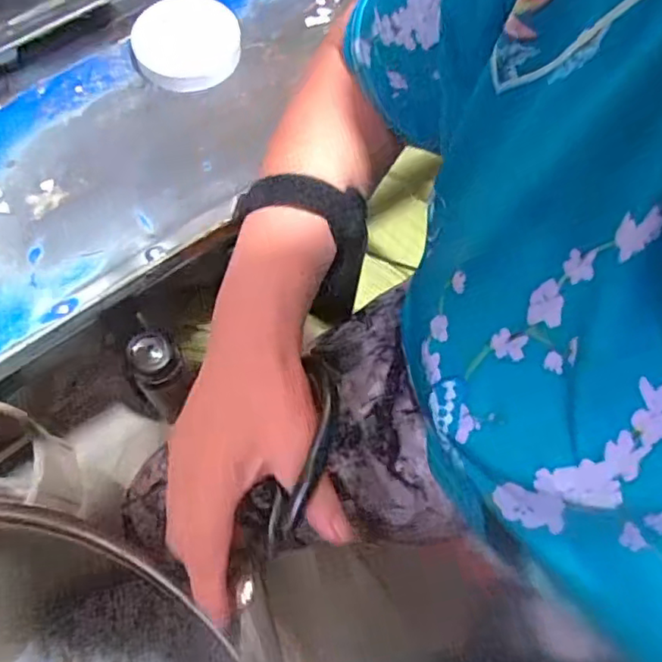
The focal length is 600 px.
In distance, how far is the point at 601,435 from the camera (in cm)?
23.3

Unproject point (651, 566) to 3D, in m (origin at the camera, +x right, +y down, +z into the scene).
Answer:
(0.116, 0.086, 0.231)

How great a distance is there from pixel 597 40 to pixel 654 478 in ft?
0.467

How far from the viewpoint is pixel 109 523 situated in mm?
968

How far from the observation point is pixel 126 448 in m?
1.013

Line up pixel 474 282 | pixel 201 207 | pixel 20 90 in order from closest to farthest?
pixel 474 282
pixel 201 207
pixel 20 90

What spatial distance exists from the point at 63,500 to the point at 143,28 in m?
0.717

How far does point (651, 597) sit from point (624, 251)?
5.09 inches

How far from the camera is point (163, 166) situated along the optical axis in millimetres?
533

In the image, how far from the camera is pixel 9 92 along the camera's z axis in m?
0.559

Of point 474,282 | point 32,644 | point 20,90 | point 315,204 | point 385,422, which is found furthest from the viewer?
point 32,644

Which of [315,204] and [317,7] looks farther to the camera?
[317,7]

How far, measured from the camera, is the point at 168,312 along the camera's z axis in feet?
3.309

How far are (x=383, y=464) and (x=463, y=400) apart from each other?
17.9 cm

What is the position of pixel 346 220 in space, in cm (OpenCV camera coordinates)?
(0.8, -6.4, 34.2)

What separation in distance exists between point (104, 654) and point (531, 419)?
83.5 centimetres

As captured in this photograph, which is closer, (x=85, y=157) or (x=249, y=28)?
(x=85, y=157)

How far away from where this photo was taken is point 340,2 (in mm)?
619

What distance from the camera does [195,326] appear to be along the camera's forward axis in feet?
3.414

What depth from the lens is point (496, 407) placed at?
263 millimetres

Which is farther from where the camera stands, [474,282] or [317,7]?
[317,7]

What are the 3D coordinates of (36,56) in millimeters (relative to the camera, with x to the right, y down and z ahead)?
(-282, -263, 548)

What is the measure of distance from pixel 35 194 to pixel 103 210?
6.9 cm
